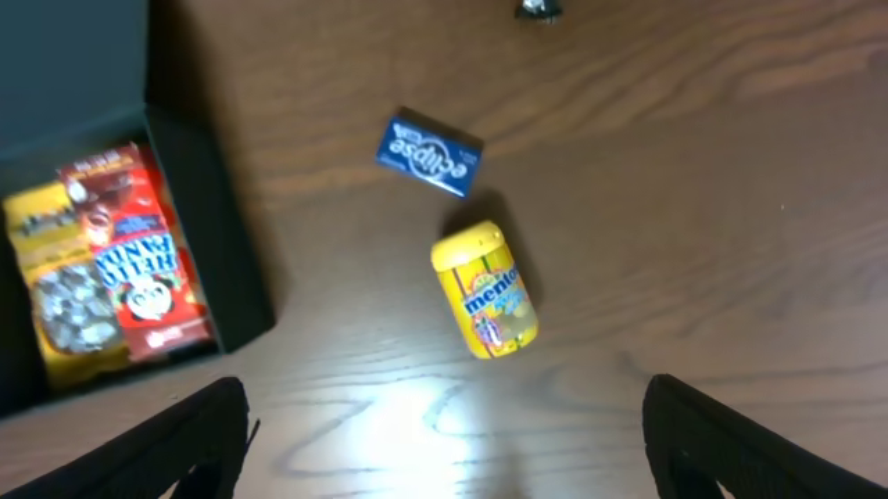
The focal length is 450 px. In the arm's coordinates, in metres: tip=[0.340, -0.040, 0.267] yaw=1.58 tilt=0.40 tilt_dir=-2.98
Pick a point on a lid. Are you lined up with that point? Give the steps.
Lid: pixel (479, 240)
Going straight down, the gripper lands at: (461, 285)
Gap right in the picture ≈ 0.013 m
Gap up in the picture ≈ 0.032 m
Picture right, in the arm's axes = (cos(yaw), sin(yaw)) = (cos(1.58), sin(1.58)) = (-0.009, 1.000)
Picture up, in the arm's axes = (-sin(yaw), cos(yaw)) = (-1.000, -0.009)
Move = gap right × picture right + gap up × picture up = 0.013 × (-0.009, 1.000) + 0.032 × (-1.000, -0.009) = (-0.032, 0.013) m
Goal = tip + move = (0.340, -0.040) + (-0.032, 0.013) = (0.308, -0.027) m
Length of the move = √((-0.032)² + 0.013²) = 0.035 m
Lined up (within 0.02 m)? 0.035 ≥ 0.02, so no
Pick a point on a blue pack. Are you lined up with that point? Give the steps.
Blue pack: pixel (418, 153)
Going straight down, the gripper lands at: (461, 285)
Gap right in the picture ≈ -0.034 m
Gap up in the picture ≈ 0.098 m
Picture right, in the arm's axes = (cos(yaw), sin(yaw)) = (cos(1.58), sin(1.58)) = (-0.009, 1.000)
Picture up, in the arm's axes = (-sin(yaw), cos(yaw)) = (-1.000, -0.009)
Move = gap right × picture right + gap up × picture up = -0.034 × (-0.009, 1.000) + 0.098 × (-1.000, -0.009) = (-0.098, -0.035) m
Goal = tip + move = (0.340, -0.040) + (-0.098, -0.035) = (0.242, -0.075) m
Length of the move = √((-0.098)² + (-0.035)²) = 0.104 m
Lined up (within 0.02 m)? 0.104 ≥ 0.02, so no
